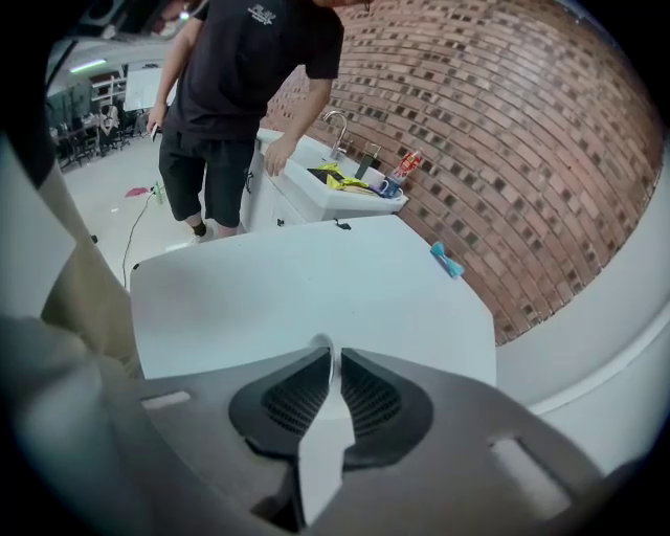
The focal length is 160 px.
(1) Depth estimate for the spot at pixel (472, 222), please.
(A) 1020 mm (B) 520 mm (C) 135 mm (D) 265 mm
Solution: B
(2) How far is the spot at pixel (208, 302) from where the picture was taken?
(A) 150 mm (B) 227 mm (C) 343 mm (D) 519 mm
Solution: A
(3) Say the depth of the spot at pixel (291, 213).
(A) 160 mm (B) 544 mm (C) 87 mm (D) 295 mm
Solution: B
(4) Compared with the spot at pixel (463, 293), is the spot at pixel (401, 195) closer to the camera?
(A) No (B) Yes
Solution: A
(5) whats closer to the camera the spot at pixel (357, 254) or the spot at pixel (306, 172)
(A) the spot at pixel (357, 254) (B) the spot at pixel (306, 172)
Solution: A
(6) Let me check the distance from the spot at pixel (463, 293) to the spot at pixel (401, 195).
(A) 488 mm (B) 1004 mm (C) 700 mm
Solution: A
